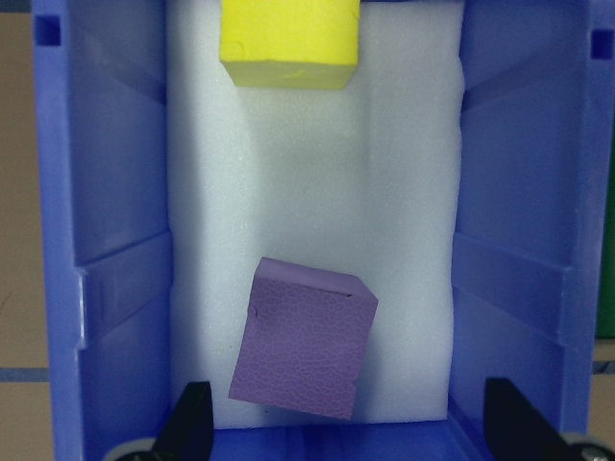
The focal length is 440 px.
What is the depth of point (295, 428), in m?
0.278
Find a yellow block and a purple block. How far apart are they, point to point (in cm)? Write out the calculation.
Yellow block: at (286, 37), depth ≈ 19.8 cm
Purple block: at (306, 339), depth ≈ 21.3 cm
Offset across the image ≈ 13.8 cm
Depth offset = 21.3 - 19.8 = 1.5 cm
Total distance = √(offset across the image² + depth offset²) = √(13.8² + 1.5²) = 13.9 cm
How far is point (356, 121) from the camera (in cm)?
25.9
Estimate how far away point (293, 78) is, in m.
0.230
